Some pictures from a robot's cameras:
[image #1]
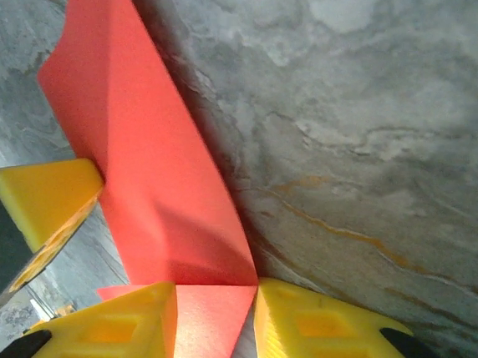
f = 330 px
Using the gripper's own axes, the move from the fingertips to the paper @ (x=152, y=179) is 0.8 in to the left, 0.9 in up and 1.2 in forward.
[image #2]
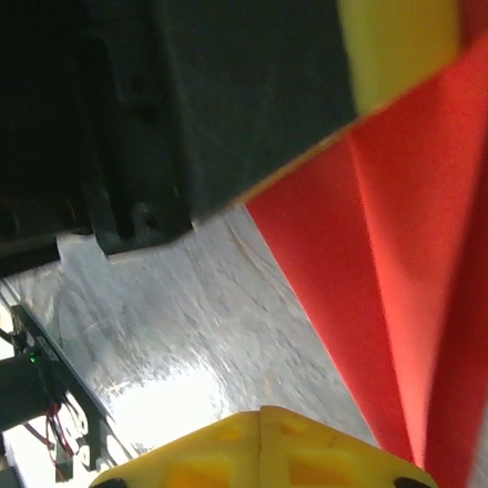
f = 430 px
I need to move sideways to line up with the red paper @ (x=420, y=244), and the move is 1.6 in to the right.
